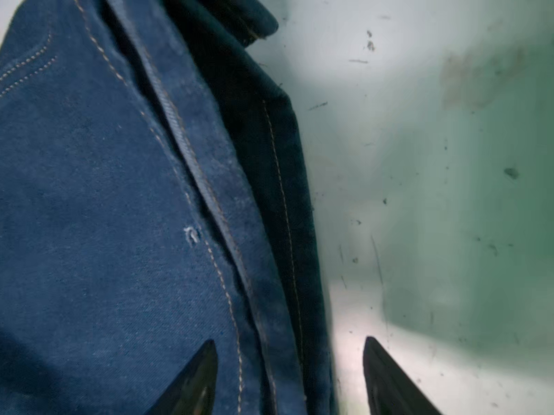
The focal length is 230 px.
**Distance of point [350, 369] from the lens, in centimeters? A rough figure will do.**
Roughly 11 cm from the viewpoint.

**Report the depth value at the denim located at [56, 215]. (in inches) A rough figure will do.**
Looks like 5 in.

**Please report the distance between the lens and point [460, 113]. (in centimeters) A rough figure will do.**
9 cm.

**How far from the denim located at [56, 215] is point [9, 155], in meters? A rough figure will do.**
Looks like 0.04 m.

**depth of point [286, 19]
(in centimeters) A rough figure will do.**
12 cm from the camera.

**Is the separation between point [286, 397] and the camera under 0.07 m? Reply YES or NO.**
NO.

